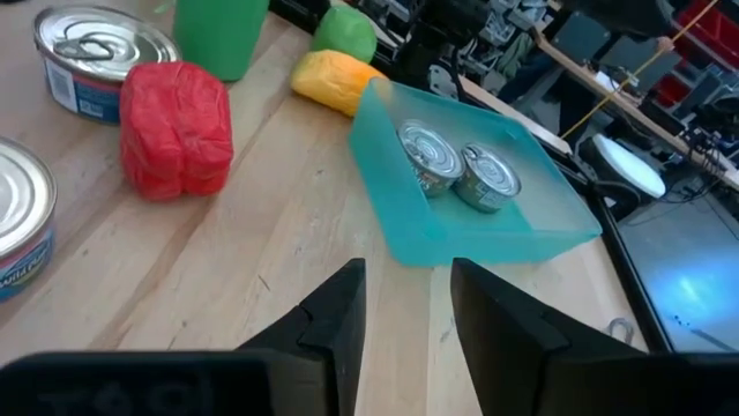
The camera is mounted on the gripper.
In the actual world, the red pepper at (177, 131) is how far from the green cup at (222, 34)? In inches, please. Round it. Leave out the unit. 6
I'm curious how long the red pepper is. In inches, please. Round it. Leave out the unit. 3
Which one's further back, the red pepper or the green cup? green cup
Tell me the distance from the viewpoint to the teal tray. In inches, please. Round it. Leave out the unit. 12
